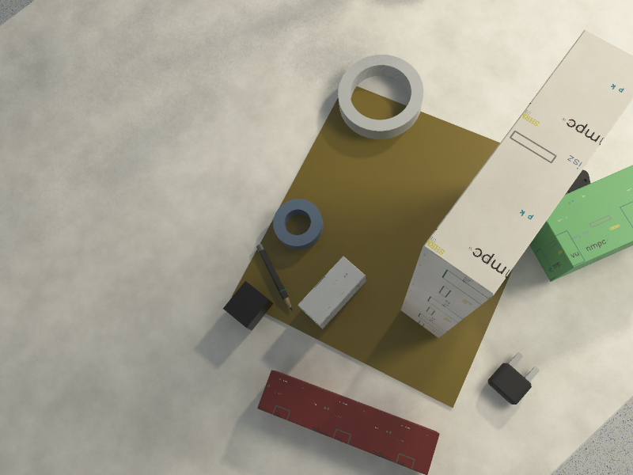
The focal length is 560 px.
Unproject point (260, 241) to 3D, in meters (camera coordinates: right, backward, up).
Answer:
(-0.068, -0.682, -0.005)

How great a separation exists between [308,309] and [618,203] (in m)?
0.342

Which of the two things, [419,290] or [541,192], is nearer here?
[541,192]

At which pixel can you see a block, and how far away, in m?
(248, 305), 0.631 m

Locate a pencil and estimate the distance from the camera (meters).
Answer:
(274, 275), 0.659 meters

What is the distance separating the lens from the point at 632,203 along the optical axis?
1.870 ft

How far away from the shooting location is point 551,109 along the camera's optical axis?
14.53 inches

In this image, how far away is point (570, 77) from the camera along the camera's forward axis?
0.374 m

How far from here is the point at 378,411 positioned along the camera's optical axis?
22.90 inches

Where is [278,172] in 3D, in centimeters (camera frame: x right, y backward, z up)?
(-4.9, -70.4, 8.2)

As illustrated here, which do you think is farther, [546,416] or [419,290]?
[546,416]

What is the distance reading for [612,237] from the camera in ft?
1.847

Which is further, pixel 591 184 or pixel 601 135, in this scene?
pixel 591 184

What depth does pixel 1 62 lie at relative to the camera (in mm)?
790

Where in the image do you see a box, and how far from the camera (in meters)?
(520, 184), 0.358 meters

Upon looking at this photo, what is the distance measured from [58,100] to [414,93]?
0.482 metres

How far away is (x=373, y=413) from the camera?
0.581 metres

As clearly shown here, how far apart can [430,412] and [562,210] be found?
25.8cm

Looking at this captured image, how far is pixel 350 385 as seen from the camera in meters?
0.628

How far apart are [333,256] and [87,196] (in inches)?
13.05
